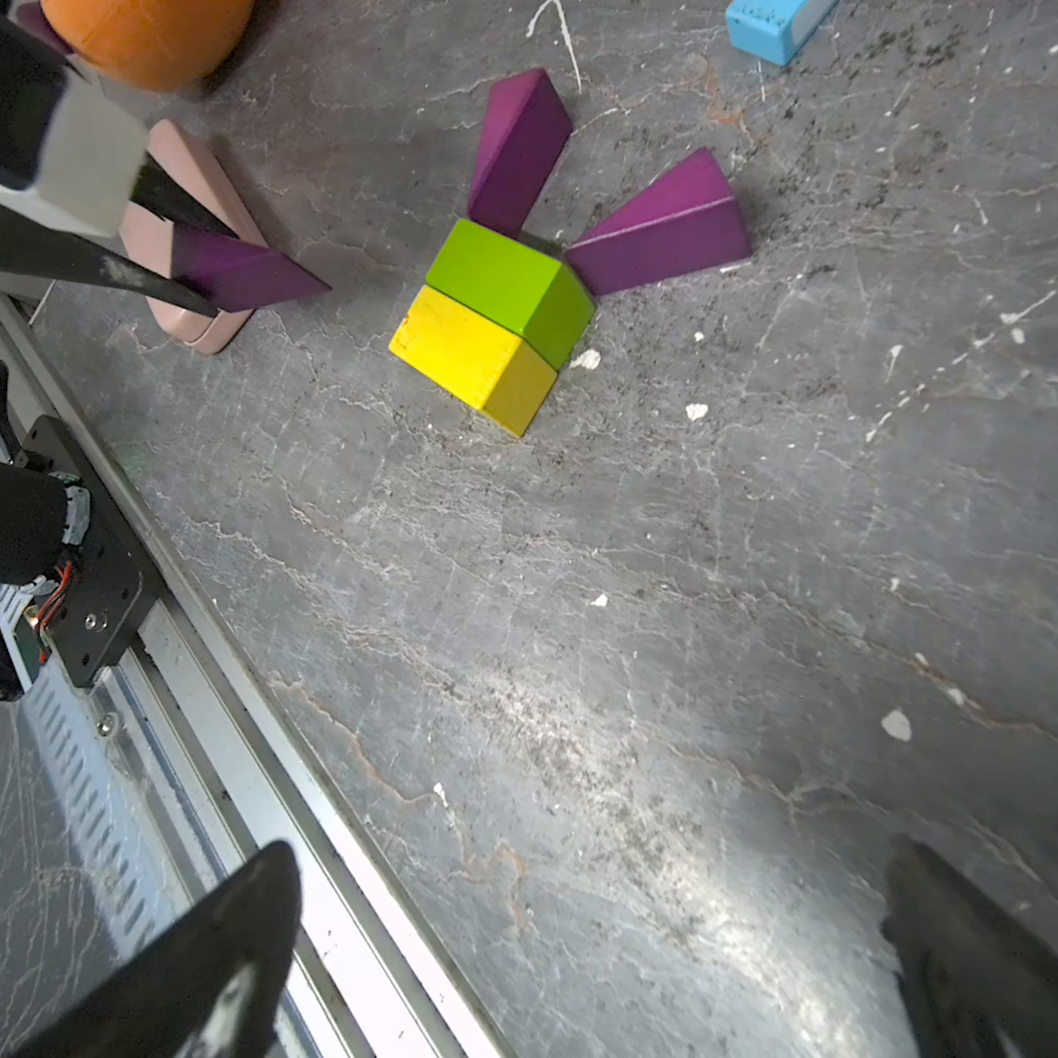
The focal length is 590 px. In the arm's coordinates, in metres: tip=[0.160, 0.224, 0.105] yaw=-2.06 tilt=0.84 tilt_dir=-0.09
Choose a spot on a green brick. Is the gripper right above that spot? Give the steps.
Green brick: at (521, 288)
Spot straight below the gripper: (736, 799)
Error right in the image ≈ -0.062 m
Error up in the image ≈ 0.164 m
Image right, in the arm's axes = (cos(yaw), sin(yaw)) = (cos(-2.06), sin(-2.06)) = (-0.470, -0.883)
Image up, in the arm's axes = (-sin(yaw), cos(yaw)) = (0.883, -0.470)
Move = error right · image right + error up · image up = -0.062 · (-0.470, -0.883) + 0.164 · (0.883, -0.470) = (0.174, -0.022) m
New position = tip + move = (0.160, 0.224) + (0.174, -0.022) = (0.334, 0.202) m
Distance to move = √(0.174² + (-0.022)²) = 0.175 m
Lined up (within 0.02 m)? 0.175 ≥ 0.02, so no
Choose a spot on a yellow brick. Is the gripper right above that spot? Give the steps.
Yellow brick: at (468, 354)
Spot straight below the gripper: (736, 799)
Error right in the image ≈ -0.086 m
Error up in the image ≈ 0.144 m
Image right, in the arm's axes = (cos(yaw), sin(yaw)) = (cos(-2.06), sin(-2.06)) = (-0.470, -0.883)
Image up, in the arm's axes = (-sin(yaw), cos(yaw)) = (0.883, -0.470)
Move = error right · image right + error up · image up = -0.086 · (-0.470, -0.883) + 0.144 · (0.883, -0.470) = (0.168, 0.008) m
New position = tip + move = (0.160, 0.224) + (0.168, 0.008) = (0.328, 0.232) m
Distance to move = √(0.168² + 0.008²) = 0.168 m
Lined up (within 0.02 m)? 0.168 ≥ 0.02, so no
